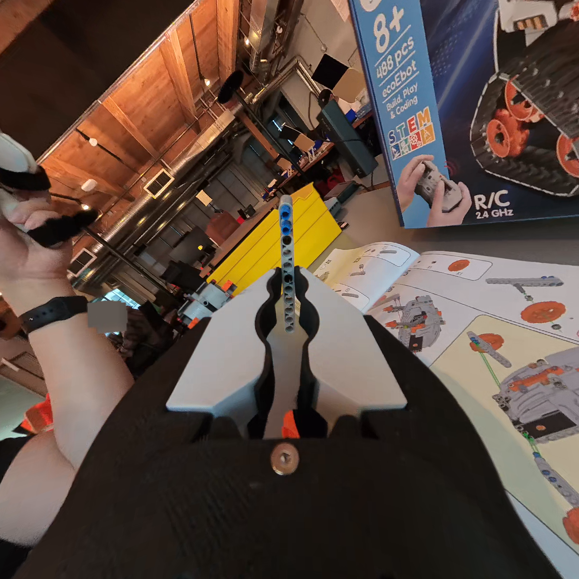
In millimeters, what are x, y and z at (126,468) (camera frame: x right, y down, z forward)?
(-35, 38, 52)

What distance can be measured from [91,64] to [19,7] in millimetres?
512

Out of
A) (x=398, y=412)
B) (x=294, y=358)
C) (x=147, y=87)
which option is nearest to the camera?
(x=398, y=412)

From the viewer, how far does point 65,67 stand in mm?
2032

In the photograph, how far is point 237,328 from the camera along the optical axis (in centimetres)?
8.9

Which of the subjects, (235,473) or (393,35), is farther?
(393,35)

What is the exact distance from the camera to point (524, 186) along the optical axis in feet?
0.473

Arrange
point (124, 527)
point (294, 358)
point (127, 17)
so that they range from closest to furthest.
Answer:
point (124, 527) < point (294, 358) < point (127, 17)

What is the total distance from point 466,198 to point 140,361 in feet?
5.117

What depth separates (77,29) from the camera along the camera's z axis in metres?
1.996

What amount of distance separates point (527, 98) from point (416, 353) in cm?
15.2

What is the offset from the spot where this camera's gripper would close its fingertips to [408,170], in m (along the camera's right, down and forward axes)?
(0.107, -0.092, 0.062)

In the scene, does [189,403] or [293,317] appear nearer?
[189,403]

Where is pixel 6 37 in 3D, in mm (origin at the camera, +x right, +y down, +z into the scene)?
(-2212, -1965, 1897)

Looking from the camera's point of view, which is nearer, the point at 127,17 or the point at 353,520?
the point at 353,520

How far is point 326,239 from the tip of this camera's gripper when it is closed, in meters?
0.308

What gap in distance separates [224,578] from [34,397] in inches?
277.94

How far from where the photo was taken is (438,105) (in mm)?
169

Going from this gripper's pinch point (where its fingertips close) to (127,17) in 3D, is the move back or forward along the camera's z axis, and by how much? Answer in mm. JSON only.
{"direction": "forward", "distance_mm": 1904}

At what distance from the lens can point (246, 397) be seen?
0.223 ft

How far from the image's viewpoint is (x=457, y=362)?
14.1 cm

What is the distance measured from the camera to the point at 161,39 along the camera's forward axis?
220.1 centimetres

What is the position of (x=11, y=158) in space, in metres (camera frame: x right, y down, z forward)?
(-0.301, -0.142, 0.264)

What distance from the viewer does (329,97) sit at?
267.9 cm

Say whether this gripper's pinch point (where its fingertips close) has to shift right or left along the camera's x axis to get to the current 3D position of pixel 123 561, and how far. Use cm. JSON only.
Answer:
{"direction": "left", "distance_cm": 2.5}

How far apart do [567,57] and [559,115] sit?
0.022 meters

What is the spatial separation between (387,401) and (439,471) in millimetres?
17
